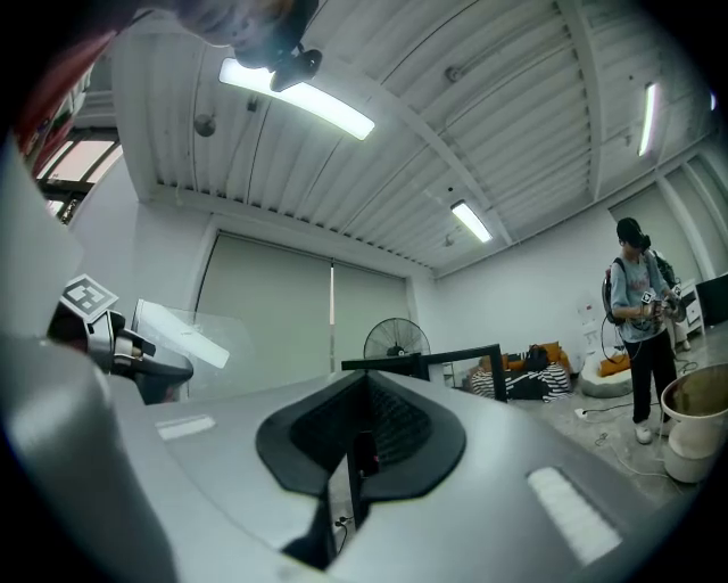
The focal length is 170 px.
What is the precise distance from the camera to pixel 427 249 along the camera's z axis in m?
3.254

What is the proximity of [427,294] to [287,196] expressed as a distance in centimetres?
325.4

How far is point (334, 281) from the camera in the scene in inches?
105.56

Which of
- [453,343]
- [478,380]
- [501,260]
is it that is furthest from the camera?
[453,343]

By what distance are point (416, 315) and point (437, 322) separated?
68.3 centimetres

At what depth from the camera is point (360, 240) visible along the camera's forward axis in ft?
9.468

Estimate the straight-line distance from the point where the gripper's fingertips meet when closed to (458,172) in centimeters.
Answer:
211.5

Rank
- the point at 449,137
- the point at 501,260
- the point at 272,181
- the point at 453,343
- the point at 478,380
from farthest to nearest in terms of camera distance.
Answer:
the point at 453,343, the point at 501,260, the point at 272,181, the point at 449,137, the point at 478,380

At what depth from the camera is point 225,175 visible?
1.439 m

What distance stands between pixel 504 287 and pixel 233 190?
4615 millimetres

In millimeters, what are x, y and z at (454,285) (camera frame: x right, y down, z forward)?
(2010, -65, 3662)

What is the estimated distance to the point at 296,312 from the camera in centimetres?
217.6

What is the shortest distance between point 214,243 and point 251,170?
1051mm

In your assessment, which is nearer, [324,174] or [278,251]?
[324,174]

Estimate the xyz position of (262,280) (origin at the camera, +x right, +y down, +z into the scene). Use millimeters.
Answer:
(-1355, -96, 2031)

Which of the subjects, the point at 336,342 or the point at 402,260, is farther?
the point at 402,260

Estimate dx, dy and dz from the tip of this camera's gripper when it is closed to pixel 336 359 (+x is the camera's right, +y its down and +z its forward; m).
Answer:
(-0.420, 0.953, 2.192)

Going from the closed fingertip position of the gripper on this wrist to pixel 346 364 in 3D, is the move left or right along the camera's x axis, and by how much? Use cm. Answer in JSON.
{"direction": "left", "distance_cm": 8.9}

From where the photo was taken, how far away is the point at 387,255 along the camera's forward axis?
3.209 m

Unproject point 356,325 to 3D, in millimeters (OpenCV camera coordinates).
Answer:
(-154, 584, 2663)

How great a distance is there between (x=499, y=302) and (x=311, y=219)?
11.954 ft

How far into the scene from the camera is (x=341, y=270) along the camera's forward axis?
2827mm

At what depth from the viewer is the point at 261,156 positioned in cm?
134.4

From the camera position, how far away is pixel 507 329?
2.618 metres

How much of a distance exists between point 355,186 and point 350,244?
1022 mm

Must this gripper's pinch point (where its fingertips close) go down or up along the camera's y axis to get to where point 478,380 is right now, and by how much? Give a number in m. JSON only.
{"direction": "down", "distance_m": 0.344}

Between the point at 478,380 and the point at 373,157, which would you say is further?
the point at 373,157
